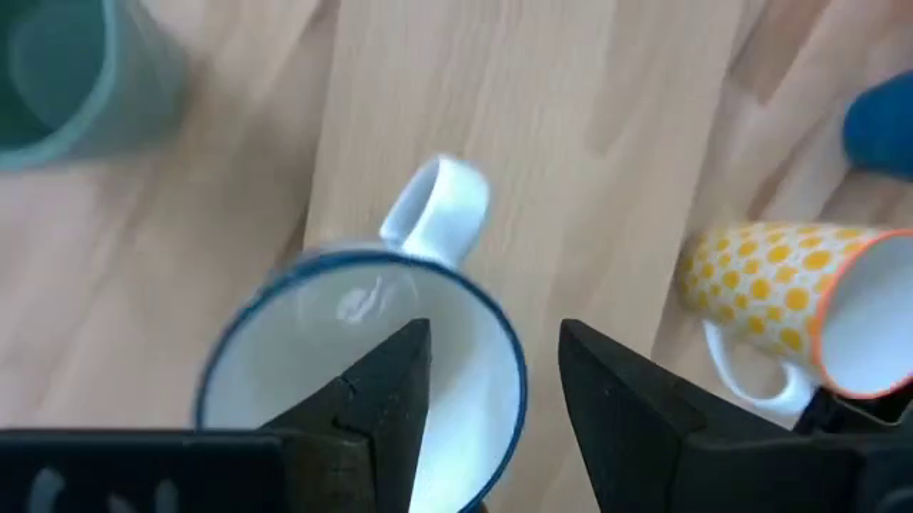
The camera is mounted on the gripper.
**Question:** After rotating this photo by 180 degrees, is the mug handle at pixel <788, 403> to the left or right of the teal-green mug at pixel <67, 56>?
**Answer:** left

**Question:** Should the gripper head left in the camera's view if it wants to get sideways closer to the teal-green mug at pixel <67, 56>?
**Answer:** yes

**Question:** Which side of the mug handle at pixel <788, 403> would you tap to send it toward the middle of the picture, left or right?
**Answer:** right

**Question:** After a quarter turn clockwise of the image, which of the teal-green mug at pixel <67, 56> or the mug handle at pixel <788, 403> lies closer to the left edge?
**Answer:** the mug handle

